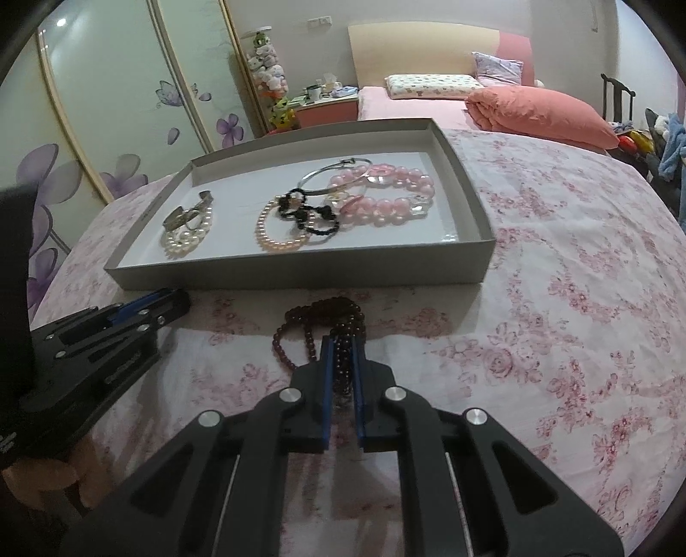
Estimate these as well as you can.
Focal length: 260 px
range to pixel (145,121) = 33 inches
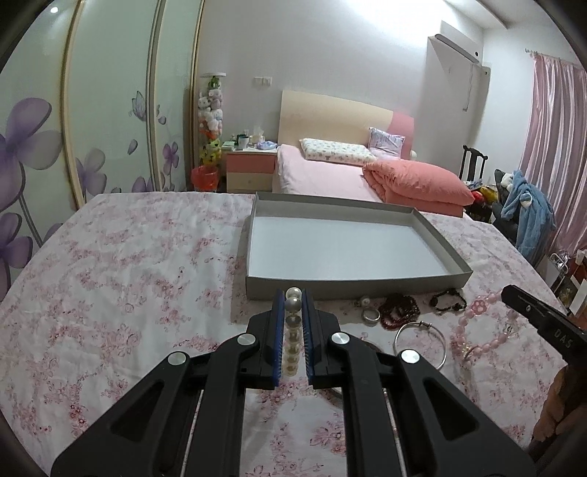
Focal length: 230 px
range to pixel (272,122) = 80 inches
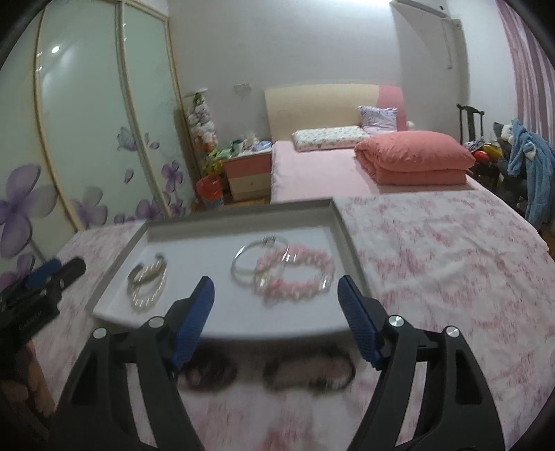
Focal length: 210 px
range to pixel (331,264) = 9 inches
